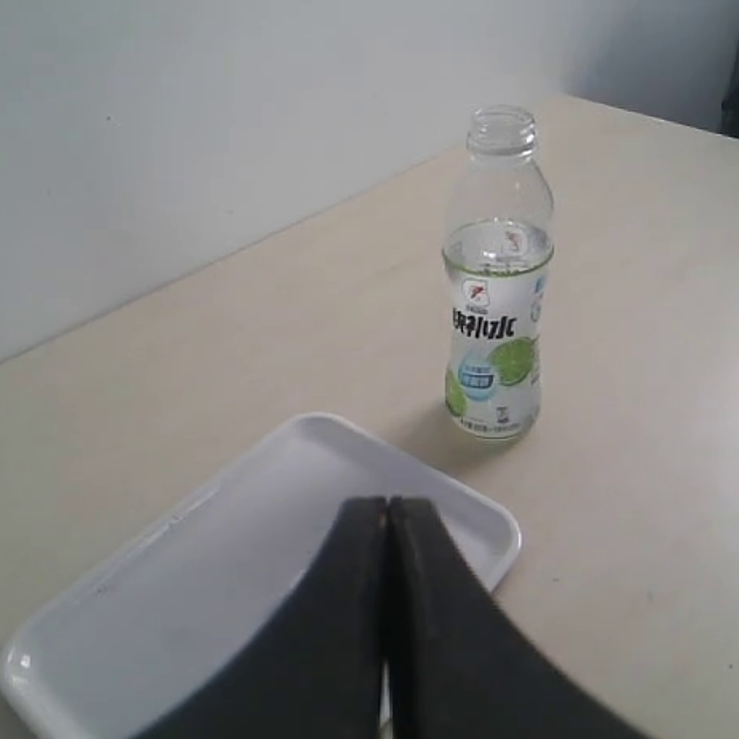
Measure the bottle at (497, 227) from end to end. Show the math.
Real span ≈ 22.0 cm
Edges: (497, 106), (497, 438)
Span in the image = 438 − 106 = 332 px
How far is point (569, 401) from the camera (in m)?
0.579
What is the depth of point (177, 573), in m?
0.473
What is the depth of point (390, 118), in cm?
84.5
